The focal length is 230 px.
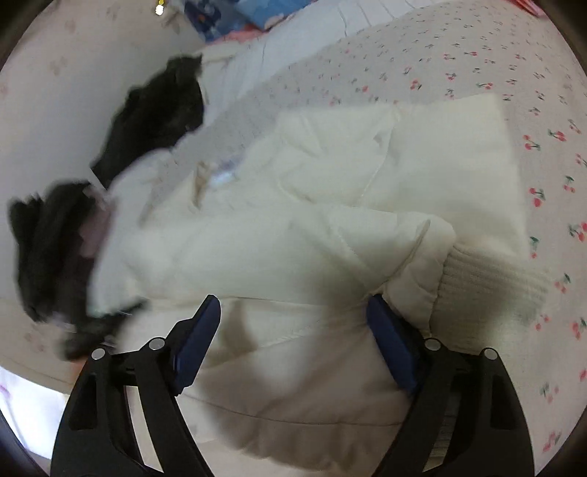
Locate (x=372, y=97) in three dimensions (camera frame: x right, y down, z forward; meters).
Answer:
(0.090, -0.164, 0.209)

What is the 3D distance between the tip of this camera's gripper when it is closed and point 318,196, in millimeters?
109

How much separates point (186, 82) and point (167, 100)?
8.9 centimetres

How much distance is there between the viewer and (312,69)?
34.5 cm

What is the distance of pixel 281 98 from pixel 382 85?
0.728 ft

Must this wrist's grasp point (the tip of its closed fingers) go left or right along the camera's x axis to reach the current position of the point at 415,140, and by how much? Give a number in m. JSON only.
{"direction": "right", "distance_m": 0.102}

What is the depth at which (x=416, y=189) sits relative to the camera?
5.55 inches

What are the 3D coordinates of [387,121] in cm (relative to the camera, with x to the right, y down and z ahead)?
(9.1, -11.6, 18.3)

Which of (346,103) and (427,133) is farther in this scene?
(346,103)

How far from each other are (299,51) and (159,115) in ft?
1.435

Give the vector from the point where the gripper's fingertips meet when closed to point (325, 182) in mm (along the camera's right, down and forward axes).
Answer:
(28, -90, 74)

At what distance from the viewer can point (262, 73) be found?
1.508ft

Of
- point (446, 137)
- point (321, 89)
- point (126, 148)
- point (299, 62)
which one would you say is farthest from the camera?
point (126, 148)

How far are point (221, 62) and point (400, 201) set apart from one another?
80.0cm

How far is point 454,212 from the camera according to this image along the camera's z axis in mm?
120

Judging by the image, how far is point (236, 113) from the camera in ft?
1.557

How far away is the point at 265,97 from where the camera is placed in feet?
1.382

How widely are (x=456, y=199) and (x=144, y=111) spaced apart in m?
0.722

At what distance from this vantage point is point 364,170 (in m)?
0.179

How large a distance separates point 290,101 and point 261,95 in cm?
15.2

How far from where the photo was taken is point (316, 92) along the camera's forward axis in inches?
11.52

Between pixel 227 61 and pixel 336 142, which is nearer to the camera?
pixel 336 142

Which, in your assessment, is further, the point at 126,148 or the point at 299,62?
the point at 126,148

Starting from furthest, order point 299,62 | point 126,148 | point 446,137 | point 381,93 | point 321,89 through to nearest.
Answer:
point 126,148, point 299,62, point 321,89, point 381,93, point 446,137

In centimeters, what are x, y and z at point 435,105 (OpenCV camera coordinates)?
(13.8, -13.1, 15.7)

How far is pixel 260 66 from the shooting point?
47.2 cm
